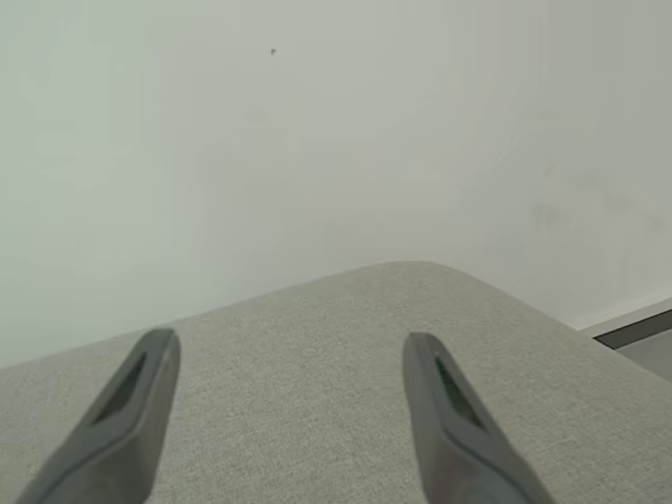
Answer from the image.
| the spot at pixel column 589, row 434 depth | 0.301 m |
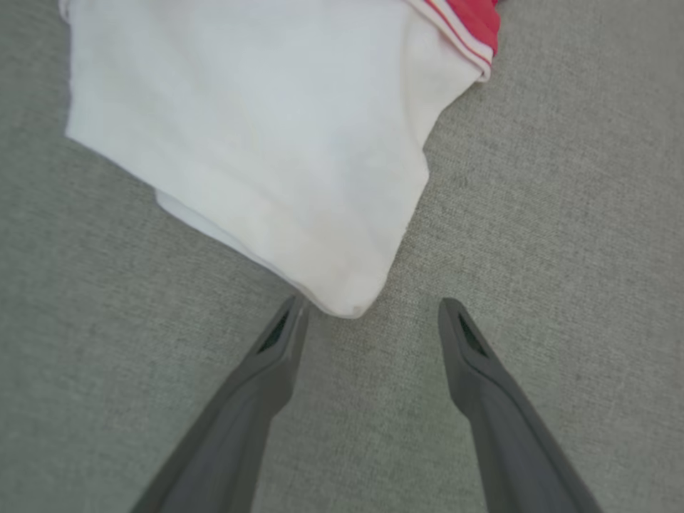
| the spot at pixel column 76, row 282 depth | 0.109 m |
